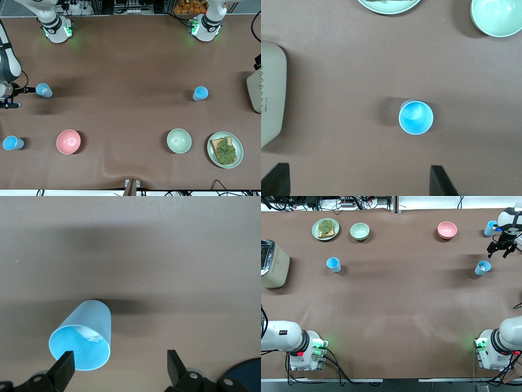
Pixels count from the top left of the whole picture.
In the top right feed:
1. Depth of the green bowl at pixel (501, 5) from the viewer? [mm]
Approx. 574 mm.
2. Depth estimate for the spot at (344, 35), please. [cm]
Approx. 58.3 cm.
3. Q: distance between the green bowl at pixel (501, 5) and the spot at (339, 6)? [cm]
Approx. 39.1 cm.
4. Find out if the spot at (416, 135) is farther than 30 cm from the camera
Yes.
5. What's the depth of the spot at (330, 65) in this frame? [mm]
Approx. 596 mm.
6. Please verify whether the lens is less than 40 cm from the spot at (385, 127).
No.
